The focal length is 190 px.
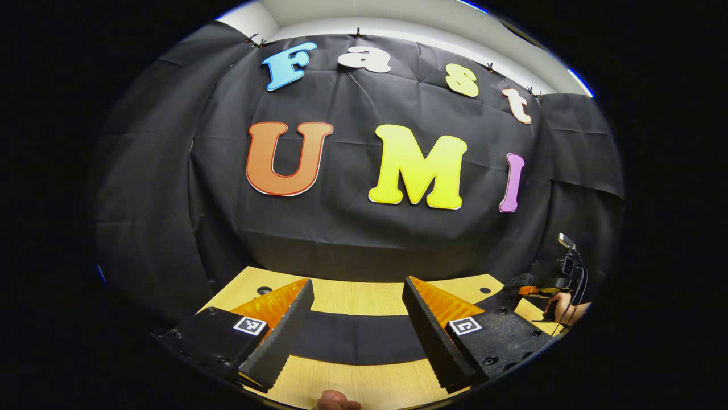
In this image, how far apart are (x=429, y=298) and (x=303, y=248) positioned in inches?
20.76

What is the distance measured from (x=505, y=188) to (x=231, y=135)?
1.093m

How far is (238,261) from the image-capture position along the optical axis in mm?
565

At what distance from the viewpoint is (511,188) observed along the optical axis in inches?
22.00

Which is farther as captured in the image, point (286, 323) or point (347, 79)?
point (347, 79)

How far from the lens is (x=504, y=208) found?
0.574 m

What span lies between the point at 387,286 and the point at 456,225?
1.163ft

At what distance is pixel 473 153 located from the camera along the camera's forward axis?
550 millimetres

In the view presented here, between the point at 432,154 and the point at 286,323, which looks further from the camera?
the point at 432,154

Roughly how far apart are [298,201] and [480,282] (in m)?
0.800

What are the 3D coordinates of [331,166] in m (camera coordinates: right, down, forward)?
(-0.090, -0.144, 0.536)

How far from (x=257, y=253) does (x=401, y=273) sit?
53.3 centimetres

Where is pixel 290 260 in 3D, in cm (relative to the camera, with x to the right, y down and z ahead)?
(-24.8, 20.6, 57.7)

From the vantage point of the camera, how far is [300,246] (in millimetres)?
566

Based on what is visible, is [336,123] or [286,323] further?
[336,123]

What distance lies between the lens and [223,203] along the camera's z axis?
51.6cm

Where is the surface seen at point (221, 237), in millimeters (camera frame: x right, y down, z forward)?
(-537, 125, 540)

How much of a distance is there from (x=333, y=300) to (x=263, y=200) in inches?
16.68

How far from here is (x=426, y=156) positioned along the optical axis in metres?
0.542

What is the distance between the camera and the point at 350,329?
358 millimetres

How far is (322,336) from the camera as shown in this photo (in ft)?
1.051
